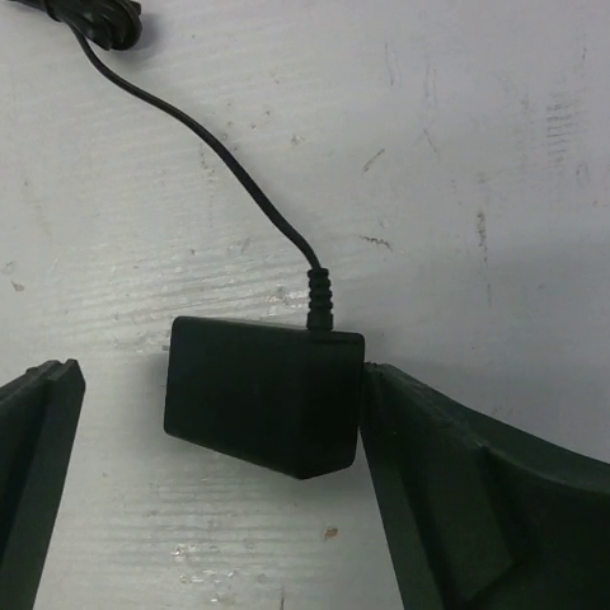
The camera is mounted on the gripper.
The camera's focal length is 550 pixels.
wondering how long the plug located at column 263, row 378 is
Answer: 5.3 centimeters.
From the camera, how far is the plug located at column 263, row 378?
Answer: 14.2 centimeters.
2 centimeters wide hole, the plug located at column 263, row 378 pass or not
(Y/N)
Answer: N.
